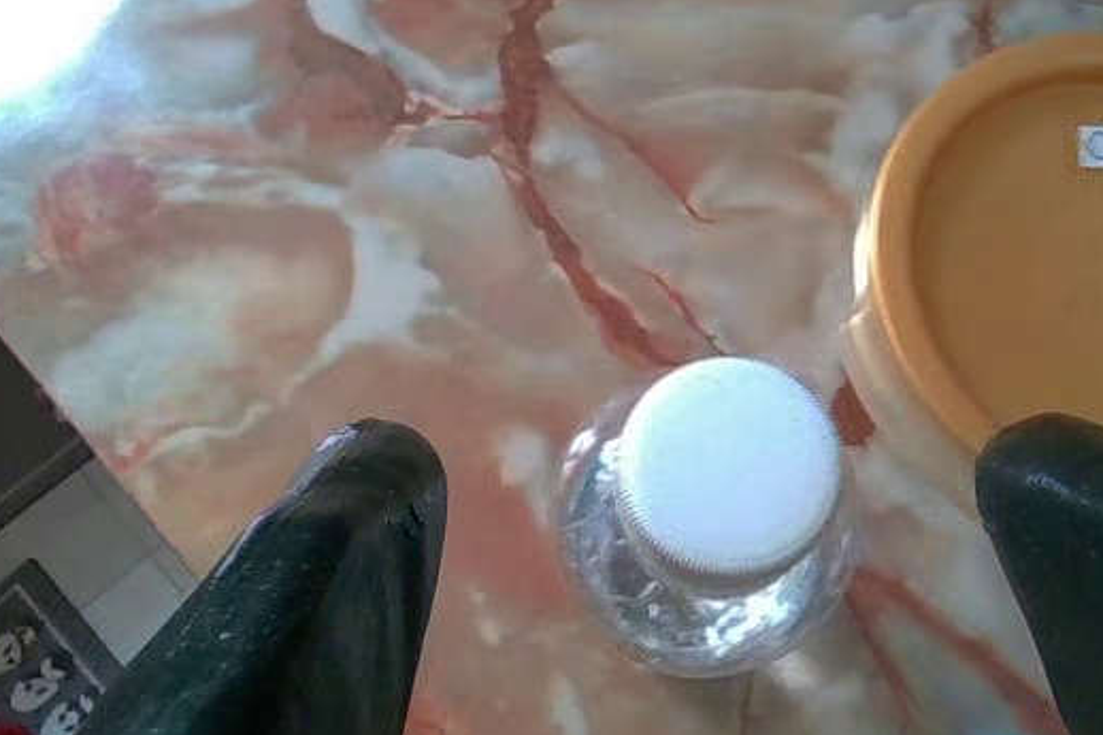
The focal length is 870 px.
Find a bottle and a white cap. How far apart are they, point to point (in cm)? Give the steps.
Bottle: pixel (701, 497), depth ≈ 10.4 cm
White cap: pixel (729, 452), depth ≈ 10.6 cm
Gap across the image ≈ 0.6 cm
Depth gap = 10.6 − 10.4 = 0.2 cm
Total distance = √(gap across the image² + depth gap²) = √(0.6² + 0.2²) = 0.6 cm
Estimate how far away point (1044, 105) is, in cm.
21.8
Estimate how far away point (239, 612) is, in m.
0.063
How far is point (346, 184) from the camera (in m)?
0.269
